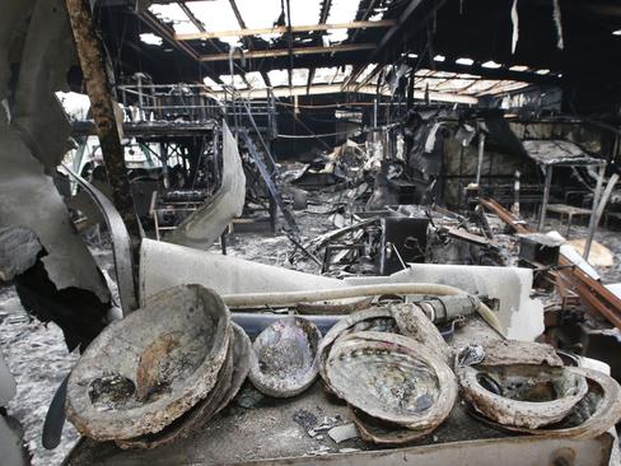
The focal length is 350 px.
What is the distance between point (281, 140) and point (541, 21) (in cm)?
1518

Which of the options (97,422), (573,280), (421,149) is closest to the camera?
(97,422)

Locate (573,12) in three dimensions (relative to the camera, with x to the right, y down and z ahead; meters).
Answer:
(5.88, -4.93, 7.20)

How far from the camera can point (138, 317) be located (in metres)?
1.53

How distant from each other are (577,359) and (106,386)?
6.48 feet

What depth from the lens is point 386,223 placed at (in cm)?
516

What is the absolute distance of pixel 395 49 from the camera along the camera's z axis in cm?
1006

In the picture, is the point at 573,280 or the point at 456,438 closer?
the point at 456,438

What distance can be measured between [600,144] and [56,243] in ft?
45.7

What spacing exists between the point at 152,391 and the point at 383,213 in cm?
552

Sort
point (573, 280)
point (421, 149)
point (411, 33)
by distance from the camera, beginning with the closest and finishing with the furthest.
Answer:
1. point (573, 280)
2. point (411, 33)
3. point (421, 149)

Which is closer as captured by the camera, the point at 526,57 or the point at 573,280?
the point at 573,280

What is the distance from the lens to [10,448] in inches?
62.8

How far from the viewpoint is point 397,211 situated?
6.46m

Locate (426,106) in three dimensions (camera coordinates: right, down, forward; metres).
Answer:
(3.57, -3.84, 10.22)

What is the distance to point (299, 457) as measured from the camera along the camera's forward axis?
113 cm

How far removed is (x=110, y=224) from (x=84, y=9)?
91 cm

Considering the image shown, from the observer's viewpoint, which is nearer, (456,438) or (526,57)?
(456,438)

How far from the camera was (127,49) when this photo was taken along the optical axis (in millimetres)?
10057

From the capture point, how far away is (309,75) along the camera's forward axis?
42.5 ft

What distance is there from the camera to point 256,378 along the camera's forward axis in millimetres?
1395

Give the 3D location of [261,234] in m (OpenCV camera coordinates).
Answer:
(-1.24, 0.05, 9.31)

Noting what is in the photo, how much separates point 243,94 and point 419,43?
9.80 meters
